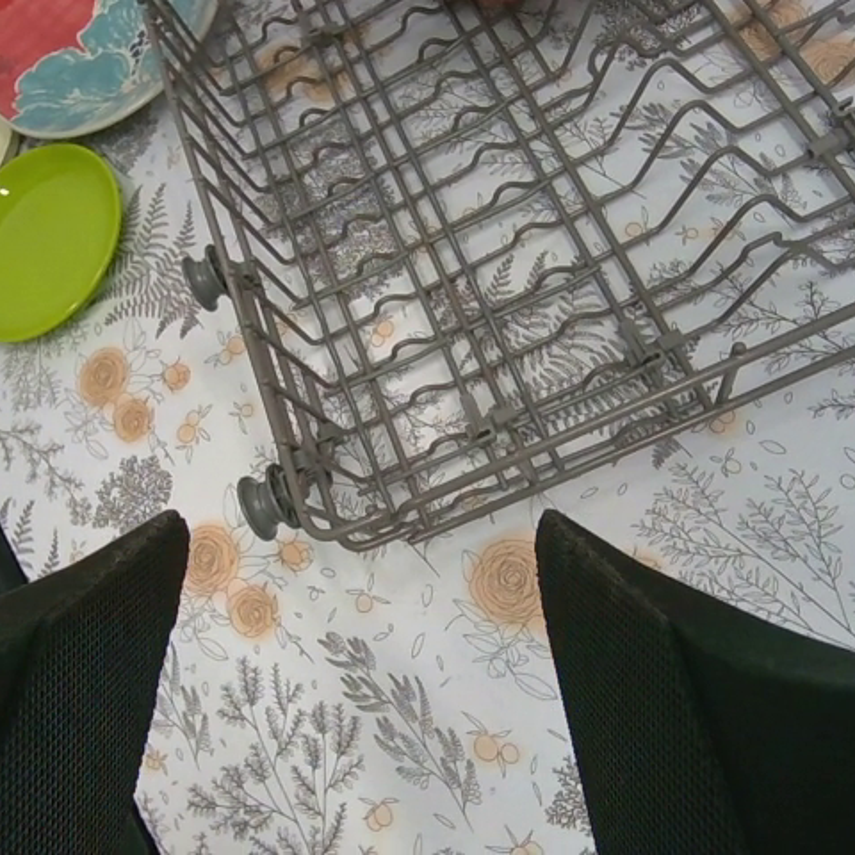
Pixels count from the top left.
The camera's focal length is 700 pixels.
how far sideways is the dish rack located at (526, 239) from the tool tip
I need it in inches.
Answer:
right by 3.4
Forward distance along the gripper's axis, fingertips to the dish rack? I need it in inches.
Answer:
9.5
